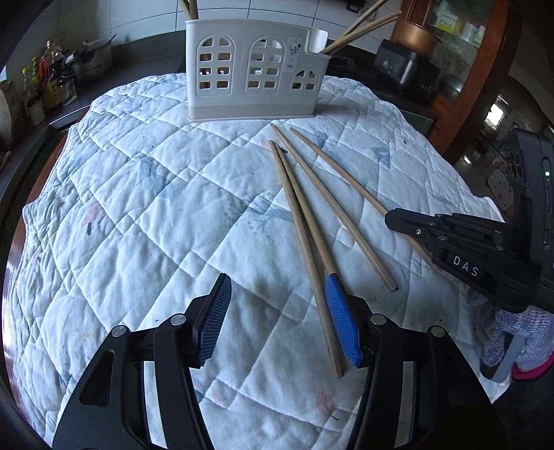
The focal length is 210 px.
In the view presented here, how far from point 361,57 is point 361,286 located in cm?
130.4

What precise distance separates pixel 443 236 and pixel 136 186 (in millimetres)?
263

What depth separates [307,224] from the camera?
0.579 feet

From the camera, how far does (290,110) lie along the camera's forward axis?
28.0cm

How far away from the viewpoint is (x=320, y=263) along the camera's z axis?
15.8 centimetres

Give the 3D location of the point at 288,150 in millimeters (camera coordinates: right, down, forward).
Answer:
(10, -85, 236)

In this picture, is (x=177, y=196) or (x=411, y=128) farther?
(x=411, y=128)

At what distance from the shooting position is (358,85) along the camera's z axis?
499 mm

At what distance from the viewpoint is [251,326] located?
124 millimetres

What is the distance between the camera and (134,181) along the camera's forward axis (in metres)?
0.176

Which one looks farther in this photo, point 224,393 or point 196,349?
point 224,393

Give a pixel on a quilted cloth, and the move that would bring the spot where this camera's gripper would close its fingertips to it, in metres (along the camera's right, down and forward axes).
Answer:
(145,193), offset (-0.124, -0.063, 0.039)

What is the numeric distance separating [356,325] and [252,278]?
85mm

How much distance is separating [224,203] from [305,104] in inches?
8.19

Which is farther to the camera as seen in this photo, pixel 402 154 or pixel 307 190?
pixel 402 154

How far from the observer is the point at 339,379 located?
0.108 m

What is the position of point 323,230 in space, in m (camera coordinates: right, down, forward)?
(0.037, 0.005, 0.177)

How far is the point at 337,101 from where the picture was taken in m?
0.373
